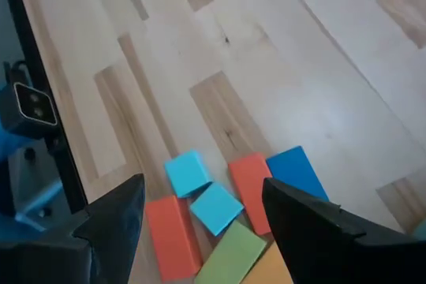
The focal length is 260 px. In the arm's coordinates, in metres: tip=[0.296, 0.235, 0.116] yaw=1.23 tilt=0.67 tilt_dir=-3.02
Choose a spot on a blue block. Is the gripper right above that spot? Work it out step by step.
Blue block: pixel (296, 170)
Going straight down, the gripper lands at: (237, 194)
Offset right in the image ≈ 0.046 m
Offset up in the image ≈ 0.017 m
Image right, in the arm's axes = (cos(yaw), sin(yaw)) = (cos(1.23), sin(1.23)) = (0.334, 0.942)
Image up, in the arm's axes = (-sin(yaw), cos(yaw)) = (-0.942, 0.334)
Move = offset right · image right + offset up · image up = 0.046 · (0.334, 0.942) + 0.017 · (-0.942, 0.334) = (-0.001, 0.049) m
Target = tip + move = (0.296, 0.235) + (-0.001, 0.049) = (0.295, 0.284) m
Length of the move = √((-0.001)² + 0.049²) = 0.049 m
Lined up (within 0.02 m)? 0.049 ≥ 0.02, so no
